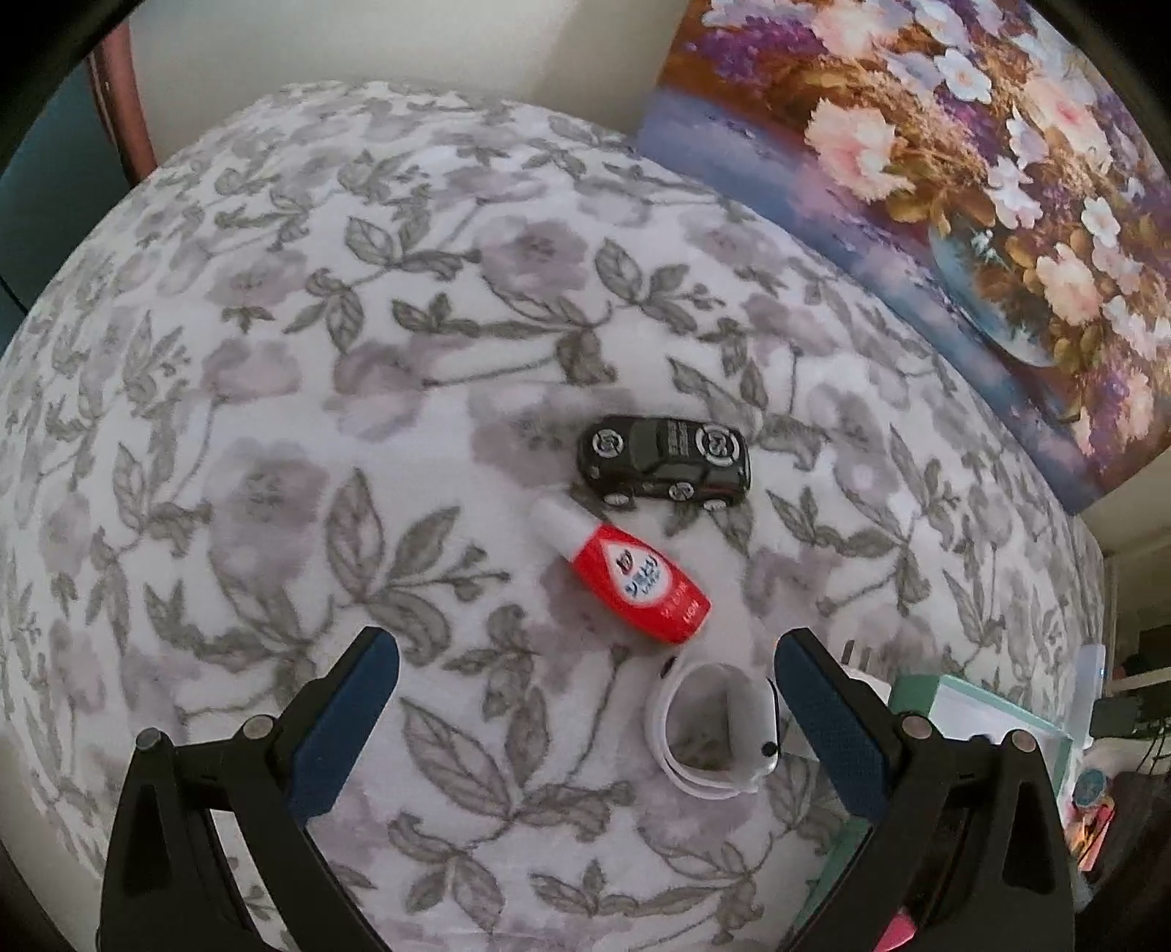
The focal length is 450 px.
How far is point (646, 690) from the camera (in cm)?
16.3
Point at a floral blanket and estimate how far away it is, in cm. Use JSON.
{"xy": [293, 411], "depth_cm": 16.8}
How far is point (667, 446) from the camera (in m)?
0.17
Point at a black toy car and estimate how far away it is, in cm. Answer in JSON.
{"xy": [664, 461], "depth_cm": 16.8}
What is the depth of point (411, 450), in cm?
17.4
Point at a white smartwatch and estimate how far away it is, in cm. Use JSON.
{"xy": [714, 729], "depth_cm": 16.2}
